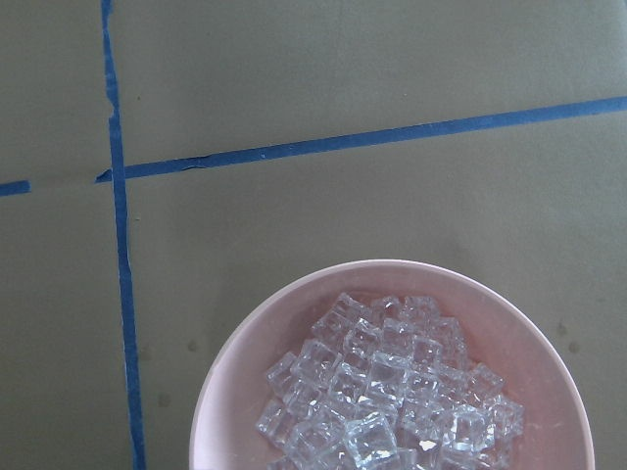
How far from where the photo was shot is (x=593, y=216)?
0.329m

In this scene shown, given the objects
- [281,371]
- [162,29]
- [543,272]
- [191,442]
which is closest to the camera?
[191,442]

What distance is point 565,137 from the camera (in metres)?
0.335

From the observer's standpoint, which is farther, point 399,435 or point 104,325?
point 104,325

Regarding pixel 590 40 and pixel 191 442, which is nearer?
pixel 191 442

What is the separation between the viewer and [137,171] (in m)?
0.353

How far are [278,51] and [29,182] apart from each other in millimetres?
222

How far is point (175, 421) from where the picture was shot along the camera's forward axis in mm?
334

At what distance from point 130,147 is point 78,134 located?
1.74 inches

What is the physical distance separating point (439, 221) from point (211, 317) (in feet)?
0.606

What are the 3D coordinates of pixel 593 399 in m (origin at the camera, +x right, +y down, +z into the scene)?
(0.196, 0.117, 0.318)

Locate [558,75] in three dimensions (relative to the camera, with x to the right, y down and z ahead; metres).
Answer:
(0.183, -0.119, 0.339)

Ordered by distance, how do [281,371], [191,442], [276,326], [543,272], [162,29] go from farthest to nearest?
1. [162,29]
2. [543,272]
3. [281,371]
4. [276,326]
5. [191,442]

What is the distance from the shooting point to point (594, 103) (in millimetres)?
336

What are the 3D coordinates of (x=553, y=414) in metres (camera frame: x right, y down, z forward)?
(0.128, 0.098, 0.243)

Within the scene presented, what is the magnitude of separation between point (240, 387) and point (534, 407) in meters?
0.173

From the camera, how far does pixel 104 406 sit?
339mm

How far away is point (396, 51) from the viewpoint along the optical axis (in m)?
0.348

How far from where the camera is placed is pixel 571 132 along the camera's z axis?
33.5 centimetres

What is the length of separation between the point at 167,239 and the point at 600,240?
0.320m

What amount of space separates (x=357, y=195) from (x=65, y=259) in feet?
0.757

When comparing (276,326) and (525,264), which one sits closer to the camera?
(276,326)

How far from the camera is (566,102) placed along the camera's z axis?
33.7cm
